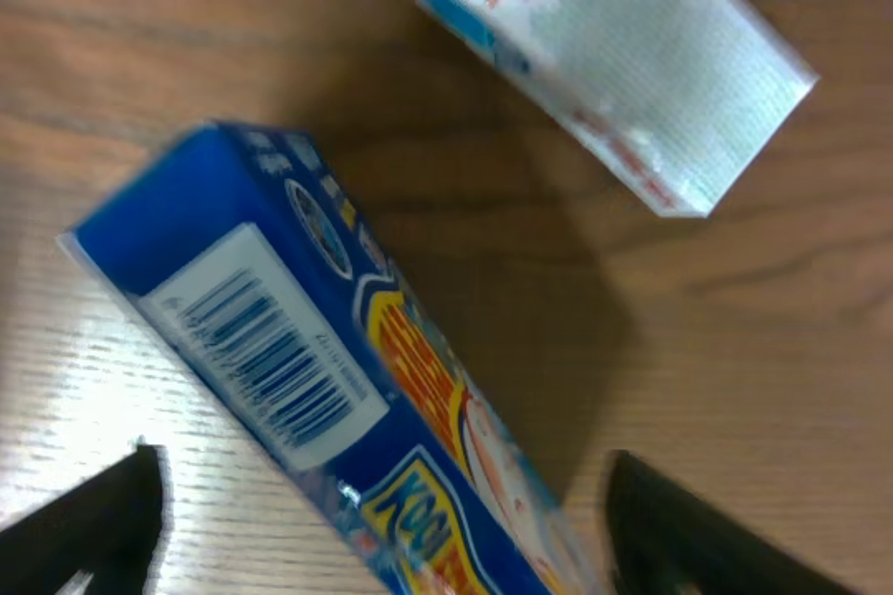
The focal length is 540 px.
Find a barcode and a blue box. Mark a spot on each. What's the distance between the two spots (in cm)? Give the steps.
Barcode: at (253, 336), depth ≈ 7.6 cm
Blue box: at (232, 250), depth ≈ 7.3 cm
Offset in the image plane ≈ 1.2 cm
Depth offset = 7.6 - 7.3 = 0.3 cm
Straight-line distance = sqrt(offset in the image plane^2 + depth offset^2) = sqrt(1.2^2 + 0.3^2) = 1.2 cm
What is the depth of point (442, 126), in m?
0.171
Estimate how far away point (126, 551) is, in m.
0.080
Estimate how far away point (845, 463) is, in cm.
21.9
